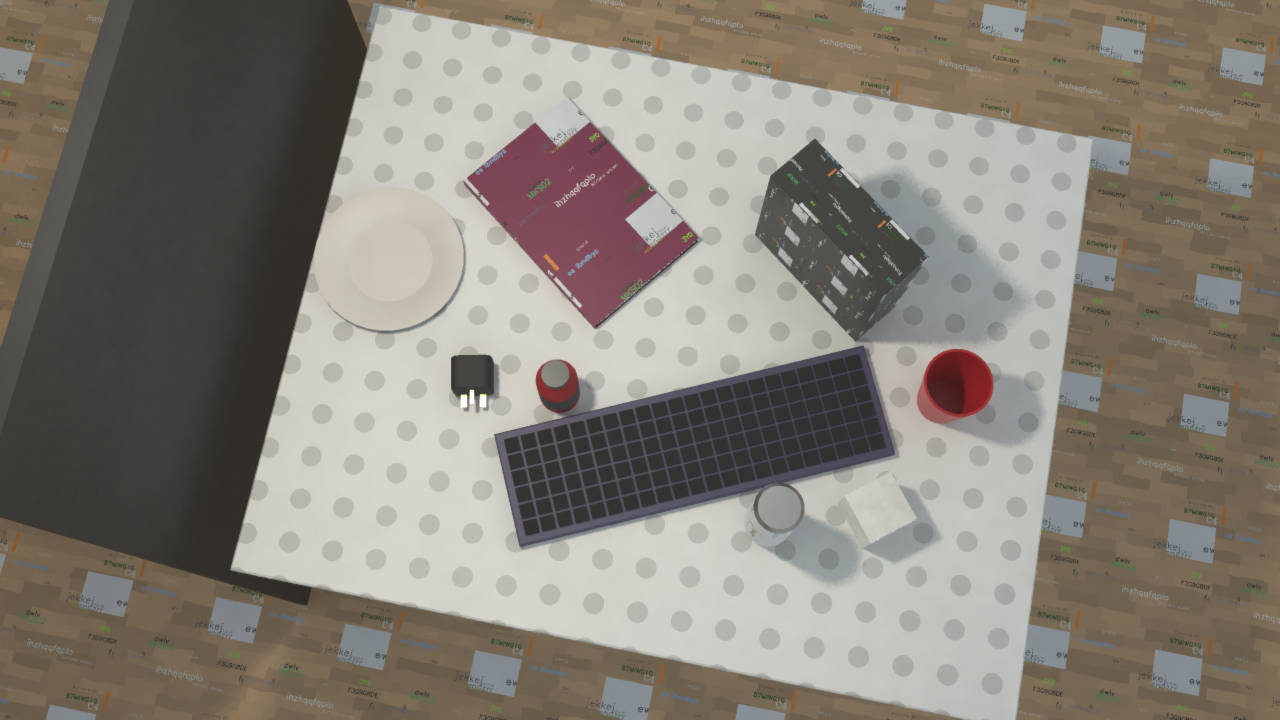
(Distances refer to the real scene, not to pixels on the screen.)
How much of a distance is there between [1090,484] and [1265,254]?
19.24 inches

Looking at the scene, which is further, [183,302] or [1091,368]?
[1091,368]

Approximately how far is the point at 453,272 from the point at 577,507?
31.0cm

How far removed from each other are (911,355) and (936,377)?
41 mm

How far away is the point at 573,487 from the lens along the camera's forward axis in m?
1.594

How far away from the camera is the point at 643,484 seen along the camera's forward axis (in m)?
1.595

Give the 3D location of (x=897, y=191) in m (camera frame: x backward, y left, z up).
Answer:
(-1.695, -0.306, 0.200)

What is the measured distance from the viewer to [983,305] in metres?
1.663

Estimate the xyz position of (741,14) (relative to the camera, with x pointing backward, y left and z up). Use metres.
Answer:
(-2.411, -0.171, 0.583)

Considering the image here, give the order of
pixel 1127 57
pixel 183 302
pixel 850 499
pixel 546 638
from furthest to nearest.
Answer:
pixel 1127 57 → pixel 546 638 → pixel 850 499 → pixel 183 302

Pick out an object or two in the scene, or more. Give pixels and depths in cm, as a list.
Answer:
- box [837,240]: 147.5 cm
- plate [388,258]: 166.8 cm

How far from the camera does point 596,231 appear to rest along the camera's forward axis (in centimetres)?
166.5

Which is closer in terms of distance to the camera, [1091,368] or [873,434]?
[873,434]

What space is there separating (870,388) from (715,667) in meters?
0.358

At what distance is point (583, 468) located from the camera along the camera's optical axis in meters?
1.599

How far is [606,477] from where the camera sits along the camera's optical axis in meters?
1.597

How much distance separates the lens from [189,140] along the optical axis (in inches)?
53.33

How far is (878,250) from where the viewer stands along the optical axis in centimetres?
147.3
